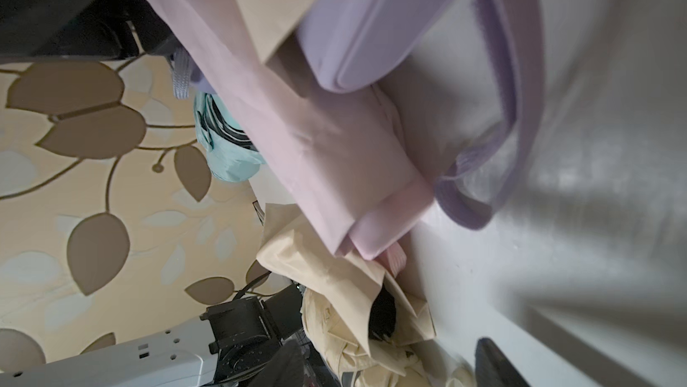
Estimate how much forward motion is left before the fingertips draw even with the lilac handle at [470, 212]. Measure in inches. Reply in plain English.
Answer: The fingertips would come level with the lilac handle at [470, 212] after a forward move of 0.6 in.
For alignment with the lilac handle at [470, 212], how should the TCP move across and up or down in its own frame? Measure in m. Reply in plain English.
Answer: In the gripper frame, pointing the fingers straight at the lilac handle at [470, 212] calls for a shift of 0.026 m right and 0.044 m up.
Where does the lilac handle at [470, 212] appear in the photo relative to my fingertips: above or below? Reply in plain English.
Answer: In the photo, the lilac handle at [470, 212] is above the fingertips.
